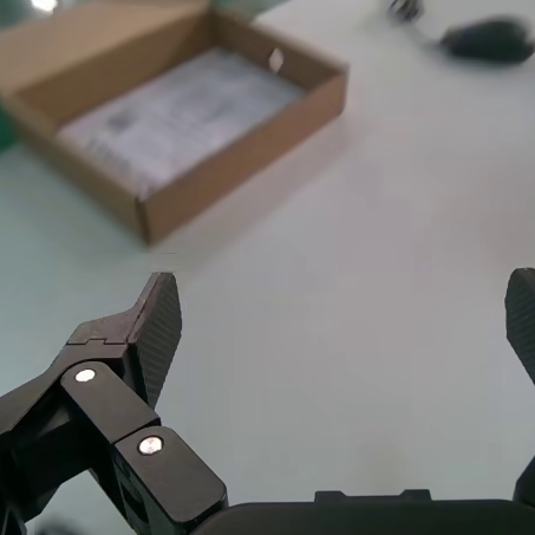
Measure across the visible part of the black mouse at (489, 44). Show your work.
Physical span: about 5.1 cm
Opposite edges: (489, 19), (489, 62)
Apparent span = 62 - 19 = 43 px
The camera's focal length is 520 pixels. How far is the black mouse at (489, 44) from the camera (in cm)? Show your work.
Distance from the camera = focal length * physical span / apparent span = 520 * 5.1 / 43 = 61.7 cm
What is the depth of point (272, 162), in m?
0.496
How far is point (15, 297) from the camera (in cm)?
38.8
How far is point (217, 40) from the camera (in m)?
0.611
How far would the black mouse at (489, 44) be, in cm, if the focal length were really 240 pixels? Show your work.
Distance from the camera = focal length * physical span / apparent span = 240 * 5.1 / 43 = 28.5 cm
